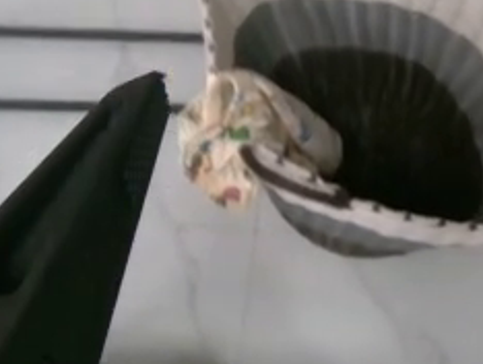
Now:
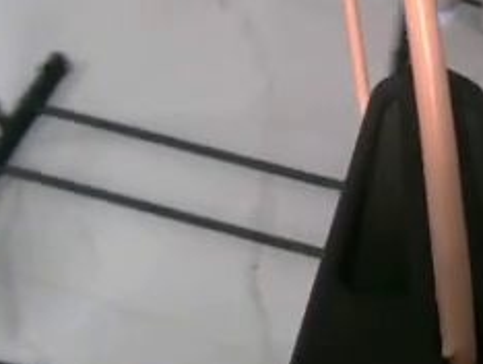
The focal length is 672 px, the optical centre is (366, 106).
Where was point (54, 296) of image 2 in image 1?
out of view
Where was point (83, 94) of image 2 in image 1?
out of view
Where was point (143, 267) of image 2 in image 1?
[16, 164]
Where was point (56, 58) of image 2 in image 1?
out of view
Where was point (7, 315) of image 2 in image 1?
out of view
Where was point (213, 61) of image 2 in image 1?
out of view
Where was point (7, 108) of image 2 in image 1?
out of view
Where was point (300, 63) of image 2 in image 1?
out of view
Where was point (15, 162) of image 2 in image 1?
out of view
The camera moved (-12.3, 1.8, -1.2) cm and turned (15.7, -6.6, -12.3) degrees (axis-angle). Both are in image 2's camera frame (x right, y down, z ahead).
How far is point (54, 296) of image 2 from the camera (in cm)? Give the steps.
Same point in image 1: out of view, so can't triangulate
Depth by eye ≈ 113.3 cm
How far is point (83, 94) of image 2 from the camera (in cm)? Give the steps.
Same point in image 1: out of view, so can't triangulate
Depth by eye ≈ 137.7 cm
